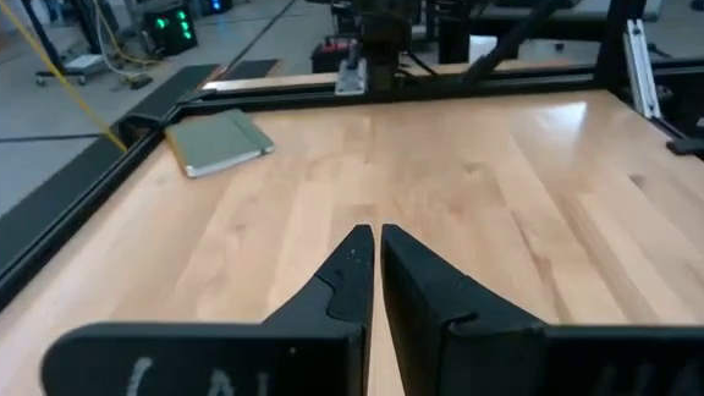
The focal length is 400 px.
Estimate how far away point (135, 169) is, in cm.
57.7
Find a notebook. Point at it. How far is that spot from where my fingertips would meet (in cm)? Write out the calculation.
Where the fingertips would meet: pixel (373, 248), depth: about 11.0 cm
Notebook: pixel (215, 141), depth: about 60.4 cm
Ahead = object depth - fingertip depth = 60.4 - 11.0 = 49.4 cm
Right of the fingertips: about -19.5 cm
Down from the fingertips: about -7.7 cm
Total distance = sqrt(ahead^2 + right^2 + down^2) = sqrt(49.4^2 + (-19.5)^2 + (-7.7)^2) = 53.7 cm
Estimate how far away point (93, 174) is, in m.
2.314
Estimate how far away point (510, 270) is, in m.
0.346
